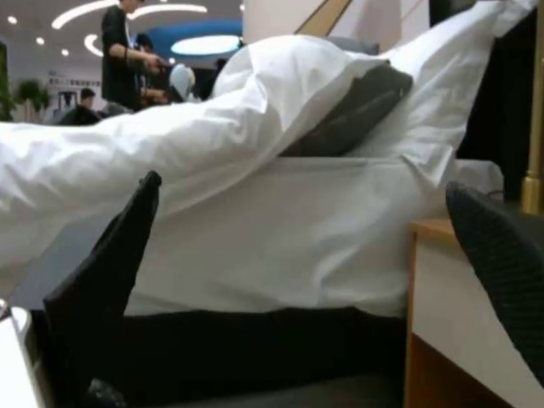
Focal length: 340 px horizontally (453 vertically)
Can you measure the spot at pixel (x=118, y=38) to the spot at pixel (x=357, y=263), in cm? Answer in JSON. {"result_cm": 241.2}
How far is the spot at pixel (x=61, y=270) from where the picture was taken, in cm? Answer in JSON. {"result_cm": 8.2}
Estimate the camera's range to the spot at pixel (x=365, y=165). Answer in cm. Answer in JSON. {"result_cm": 63.8}
